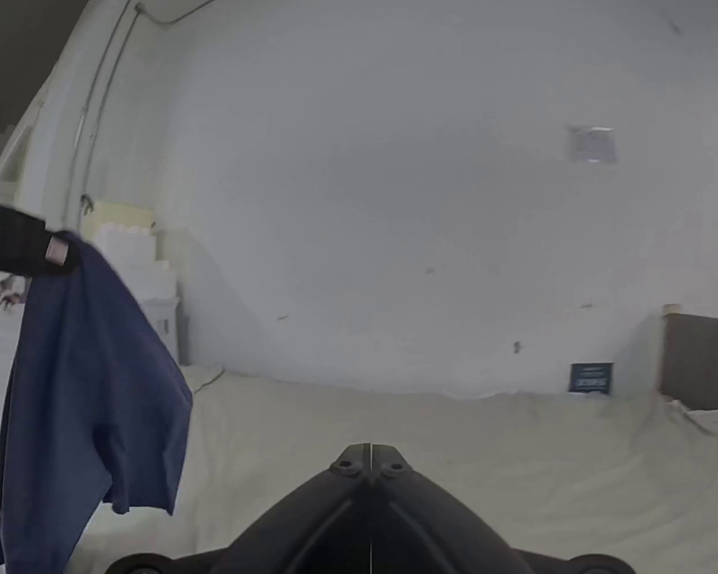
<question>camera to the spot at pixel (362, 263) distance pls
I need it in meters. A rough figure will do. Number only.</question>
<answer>1.3</answer>
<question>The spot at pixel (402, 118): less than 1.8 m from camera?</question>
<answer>yes</answer>
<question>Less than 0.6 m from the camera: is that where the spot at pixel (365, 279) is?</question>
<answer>no</answer>
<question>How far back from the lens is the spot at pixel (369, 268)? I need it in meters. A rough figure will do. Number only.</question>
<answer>1.3</answer>
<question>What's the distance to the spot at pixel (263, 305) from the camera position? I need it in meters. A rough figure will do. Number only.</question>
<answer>1.5</answer>
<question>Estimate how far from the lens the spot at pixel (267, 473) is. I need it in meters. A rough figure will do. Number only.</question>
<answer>0.6</answer>
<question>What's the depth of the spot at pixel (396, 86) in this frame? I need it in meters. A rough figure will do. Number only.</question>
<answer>1.3</answer>
